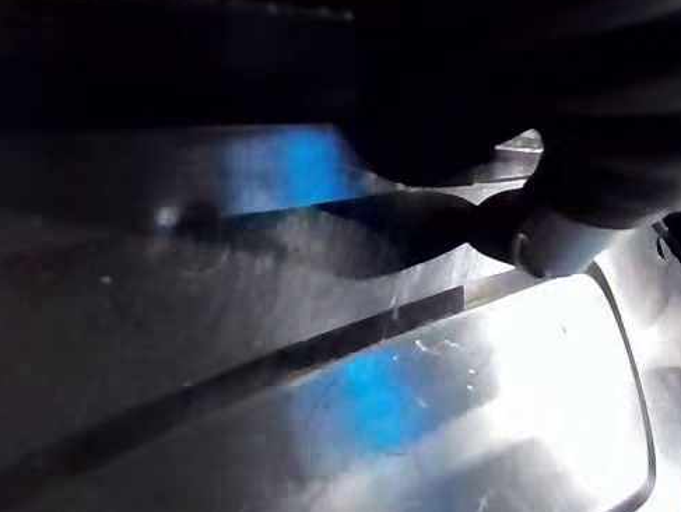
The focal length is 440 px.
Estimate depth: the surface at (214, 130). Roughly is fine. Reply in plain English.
The depth of the surface at (214, 130) is 3 in.
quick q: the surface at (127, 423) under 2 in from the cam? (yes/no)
No.
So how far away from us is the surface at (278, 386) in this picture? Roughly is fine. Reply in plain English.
Seen from the camera, the surface at (278, 386) lies at a depth of 3 in.
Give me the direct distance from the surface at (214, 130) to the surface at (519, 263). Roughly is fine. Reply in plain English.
The estimated distance from the surface at (519, 263) to the surface at (214, 130) is 3 in.
